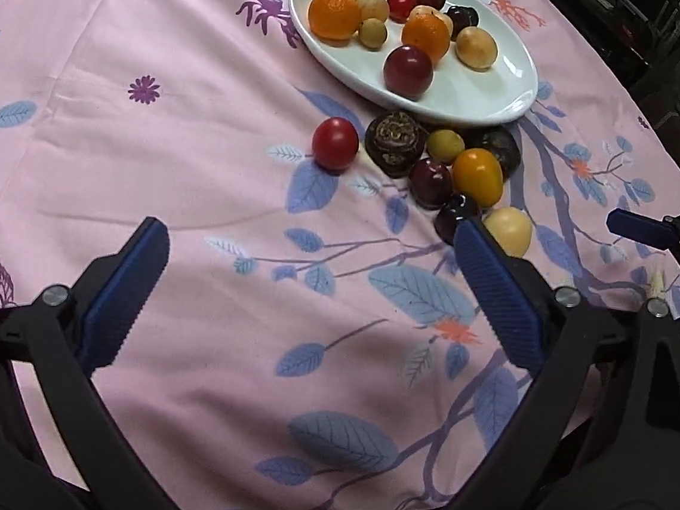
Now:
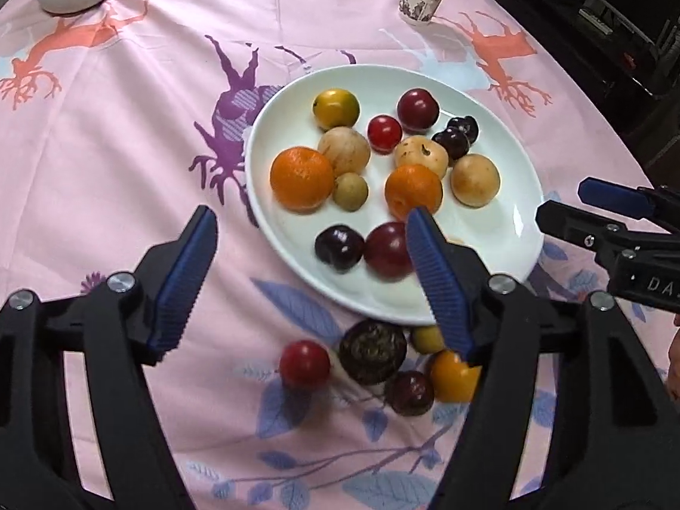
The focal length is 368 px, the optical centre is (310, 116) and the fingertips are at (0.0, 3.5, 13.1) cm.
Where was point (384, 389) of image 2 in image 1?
[406, 184]
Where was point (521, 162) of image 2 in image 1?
[515, 43]
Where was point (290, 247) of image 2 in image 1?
[326, 52]
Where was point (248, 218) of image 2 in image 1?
[287, 41]
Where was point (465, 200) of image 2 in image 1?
[467, 60]
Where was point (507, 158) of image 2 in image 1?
[504, 39]
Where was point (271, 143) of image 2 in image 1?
out of view
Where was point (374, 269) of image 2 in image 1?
[394, 83]
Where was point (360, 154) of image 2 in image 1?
[381, 7]
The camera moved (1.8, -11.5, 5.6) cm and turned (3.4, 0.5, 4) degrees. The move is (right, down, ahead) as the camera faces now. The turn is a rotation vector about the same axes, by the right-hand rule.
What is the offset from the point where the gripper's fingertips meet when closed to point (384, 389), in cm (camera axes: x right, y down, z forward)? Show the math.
In image 1: (406, 184)
Lens distortion: too large to triangulate
Depth by eye: about 17.5 cm
Right of the camera: about 4.5 cm
Down from the camera: about 16.7 cm
From the fingertips = (right, down, depth) - fingertips = (4.5, 16.7, 17.5) - (0.0, 3.5, 13.1) = (4.5, 13.2, 4.4) cm
Would the fingertips close on that exact spot? no
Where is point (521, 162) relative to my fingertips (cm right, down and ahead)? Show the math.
In image 1: (515, 43)
Lens distortion: too large to triangulate
Depth by eye: about 30.4 cm
Right of the camera: about 19.9 cm
Down from the camera: about 4.4 cm
From the fingertips = (right, down, depth) - fingertips = (19.9, 4.4, 30.4) - (0.0, 3.5, 13.1) = (19.9, 0.9, 17.3) cm
Would the fingertips close on that exact spot? no
